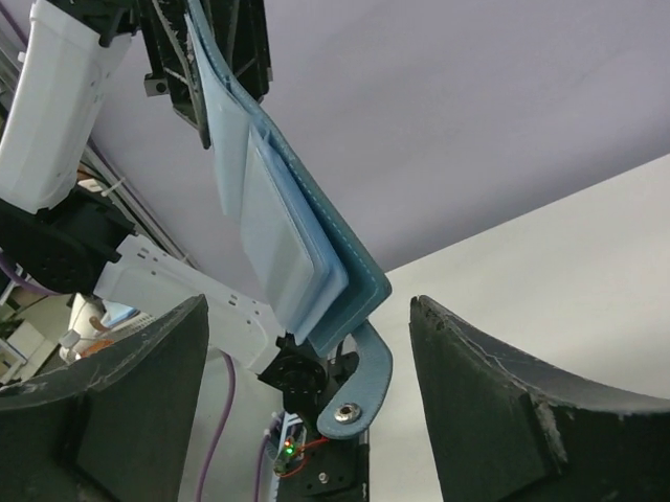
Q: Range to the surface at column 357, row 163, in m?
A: 0.720
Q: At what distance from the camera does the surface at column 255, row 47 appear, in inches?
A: 10.3
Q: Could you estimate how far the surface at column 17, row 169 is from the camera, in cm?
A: 37.1
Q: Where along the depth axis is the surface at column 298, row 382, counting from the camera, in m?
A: 0.482
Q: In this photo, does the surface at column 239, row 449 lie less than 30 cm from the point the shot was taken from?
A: Nope
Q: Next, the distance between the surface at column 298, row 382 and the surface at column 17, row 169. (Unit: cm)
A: 33.2
